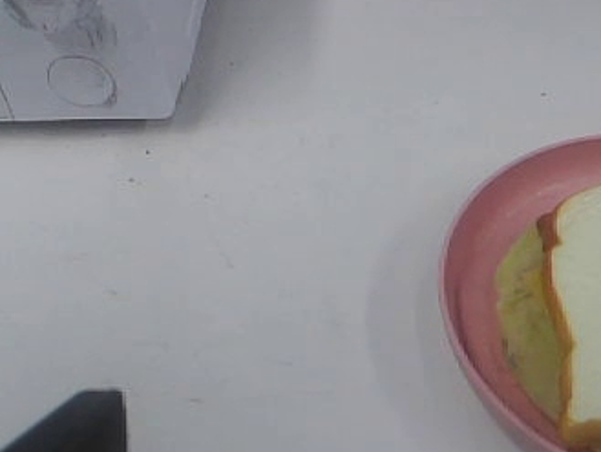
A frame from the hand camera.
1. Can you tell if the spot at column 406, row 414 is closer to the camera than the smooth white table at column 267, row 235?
yes
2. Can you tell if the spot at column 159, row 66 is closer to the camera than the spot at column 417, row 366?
no
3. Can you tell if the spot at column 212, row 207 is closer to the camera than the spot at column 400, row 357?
no
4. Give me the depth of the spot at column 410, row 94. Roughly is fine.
57 cm
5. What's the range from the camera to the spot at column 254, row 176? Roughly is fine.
53 cm
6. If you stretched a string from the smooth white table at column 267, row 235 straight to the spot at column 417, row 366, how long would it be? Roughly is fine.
12 cm
